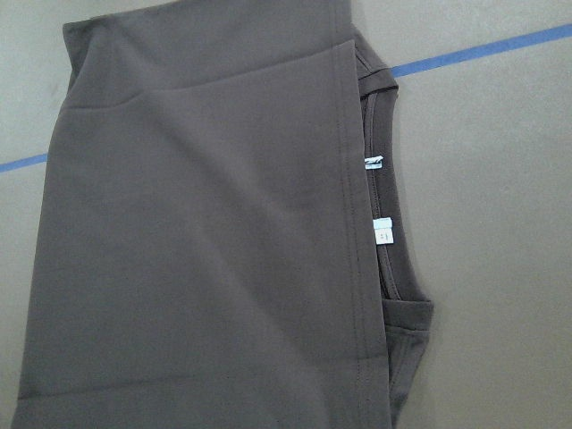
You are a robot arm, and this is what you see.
The camera is separated from the spot at 364,128 by thirty-three centimetres.
Between the spot at 89,225 and the spot at 407,187, the one more in the foreground is the spot at 407,187.
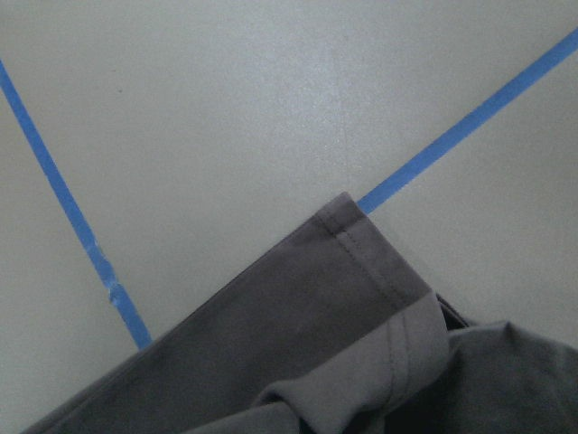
The camera is separated from the spot at 322,159 by twenty-six centimetres.
Between the spot at 368,97 and the spot at 362,321, the one more in the foreground is the spot at 362,321.
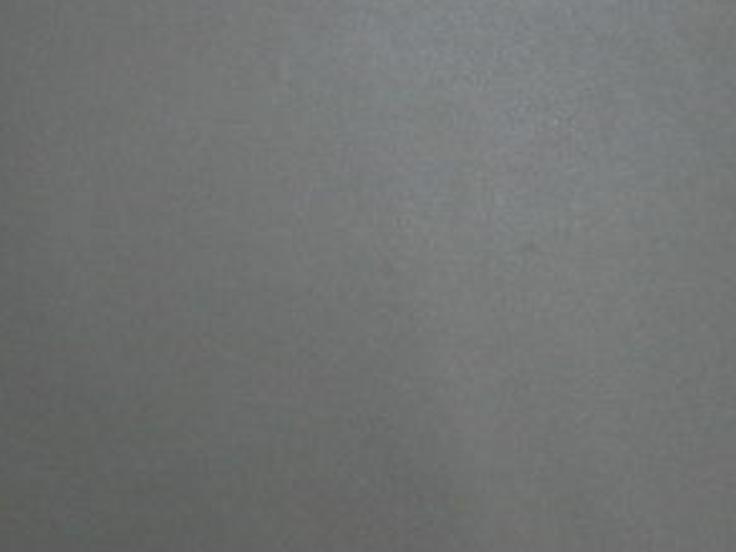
The camera is separated from the spot at 384,160 by twenty-eight centimetres.
